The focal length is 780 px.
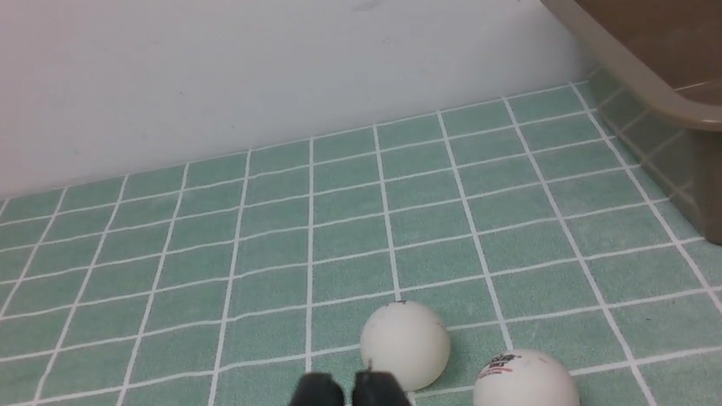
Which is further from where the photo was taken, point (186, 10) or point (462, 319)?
point (186, 10)

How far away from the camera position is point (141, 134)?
54.6 cm

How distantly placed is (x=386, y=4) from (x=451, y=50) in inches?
2.21

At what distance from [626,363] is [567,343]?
2.6cm

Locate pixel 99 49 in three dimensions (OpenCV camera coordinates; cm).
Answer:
(-17.1, -10.1, 51.1)

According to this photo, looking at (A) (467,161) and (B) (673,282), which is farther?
(A) (467,161)

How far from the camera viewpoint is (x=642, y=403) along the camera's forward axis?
1.029 ft

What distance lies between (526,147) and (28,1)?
326 millimetres

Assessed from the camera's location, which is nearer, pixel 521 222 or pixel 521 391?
pixel 521 391

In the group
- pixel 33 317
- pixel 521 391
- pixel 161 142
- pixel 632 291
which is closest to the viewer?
pixel 521 391

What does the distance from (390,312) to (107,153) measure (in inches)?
11.84

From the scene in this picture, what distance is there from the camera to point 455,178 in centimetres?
48.2

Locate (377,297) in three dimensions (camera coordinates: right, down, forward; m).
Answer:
(0.008, 0.048, 0.396)

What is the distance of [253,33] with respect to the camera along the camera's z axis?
0.517 metres

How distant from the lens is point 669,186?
0.412 metres

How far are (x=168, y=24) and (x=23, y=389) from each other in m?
0.249

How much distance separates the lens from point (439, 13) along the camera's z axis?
1.719 feet

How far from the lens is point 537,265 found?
0.399 meters

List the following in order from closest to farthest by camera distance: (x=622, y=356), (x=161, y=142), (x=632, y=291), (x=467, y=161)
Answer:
1. (x=622, y=356)
2. (x=632, y=291)
3. (x=467, y=161)
4. (x=161, y=142)

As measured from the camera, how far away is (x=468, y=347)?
0.356m

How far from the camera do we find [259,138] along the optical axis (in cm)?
55.7

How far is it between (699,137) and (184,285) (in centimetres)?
26.8

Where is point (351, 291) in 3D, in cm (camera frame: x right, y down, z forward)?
(-0.5, 4.6, 40.3)
